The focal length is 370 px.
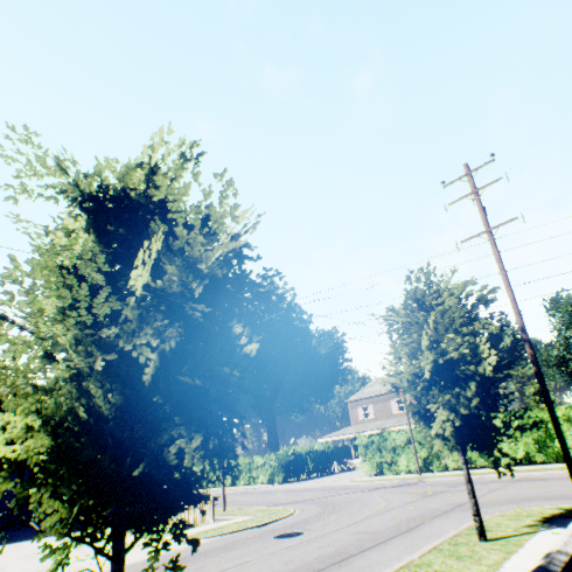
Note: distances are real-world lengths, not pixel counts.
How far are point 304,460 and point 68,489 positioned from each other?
133 ft

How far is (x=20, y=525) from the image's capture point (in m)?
21.3

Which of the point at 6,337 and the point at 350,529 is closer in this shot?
the point at 6,337

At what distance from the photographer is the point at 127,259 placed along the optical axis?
4900 millimetres

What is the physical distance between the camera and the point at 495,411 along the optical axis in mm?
8461

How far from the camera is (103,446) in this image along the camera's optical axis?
419 centimetres

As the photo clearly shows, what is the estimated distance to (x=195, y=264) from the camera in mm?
3919

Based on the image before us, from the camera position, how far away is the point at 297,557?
394 inches

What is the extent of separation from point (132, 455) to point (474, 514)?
28.5 ft

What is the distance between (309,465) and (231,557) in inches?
1340

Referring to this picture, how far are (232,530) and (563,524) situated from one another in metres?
11.7

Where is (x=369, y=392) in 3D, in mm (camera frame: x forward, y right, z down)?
(45943, 10625, 13608)

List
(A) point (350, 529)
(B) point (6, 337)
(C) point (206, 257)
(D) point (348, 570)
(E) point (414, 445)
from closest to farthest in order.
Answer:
(C) point (206, 257) < (B) point (6, 337) < (D) point (348, 570) < (A) point (350, 529) < (E) point (414, 445)

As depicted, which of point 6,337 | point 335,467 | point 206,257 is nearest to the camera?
point 206,257

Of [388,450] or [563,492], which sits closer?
[563,492]

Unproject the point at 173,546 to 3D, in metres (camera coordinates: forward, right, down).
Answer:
(13.79, -4.13, 9.68)

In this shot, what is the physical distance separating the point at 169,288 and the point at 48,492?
2.16 meters

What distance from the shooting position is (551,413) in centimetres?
1026

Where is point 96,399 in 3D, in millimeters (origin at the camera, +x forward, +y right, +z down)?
(3964, -1932, 1182)

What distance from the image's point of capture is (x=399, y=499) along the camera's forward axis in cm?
1690

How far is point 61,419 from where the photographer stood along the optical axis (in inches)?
144

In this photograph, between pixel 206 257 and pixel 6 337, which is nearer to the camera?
pixel 206 257

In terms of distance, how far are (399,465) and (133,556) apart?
68.9ft
